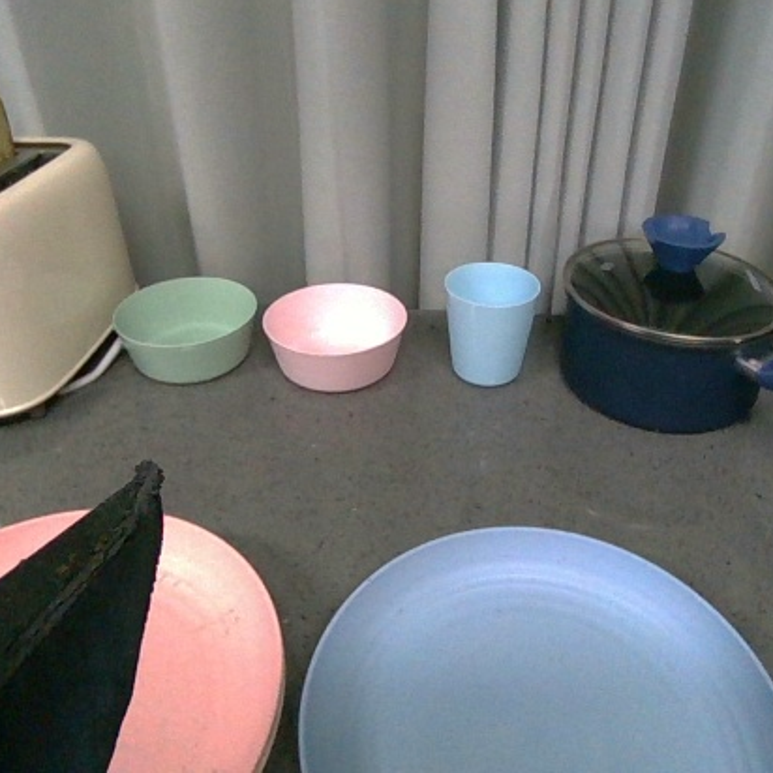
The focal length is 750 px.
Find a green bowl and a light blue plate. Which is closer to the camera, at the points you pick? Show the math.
Green bowl: at (173, 318), depth ≈ 67.5 cm
Light blue plate: at (500, 650), depth ≈ 39.3 cm
Comparison: 39.3 < 67.5
Closer to the camera: light blue plate
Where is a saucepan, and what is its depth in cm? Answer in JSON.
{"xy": [674, 327], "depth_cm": 52.7}
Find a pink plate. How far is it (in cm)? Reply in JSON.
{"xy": [207, 698], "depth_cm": 36.4}
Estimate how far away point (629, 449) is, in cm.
54.9
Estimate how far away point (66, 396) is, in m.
0.598
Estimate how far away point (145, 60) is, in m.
0.644
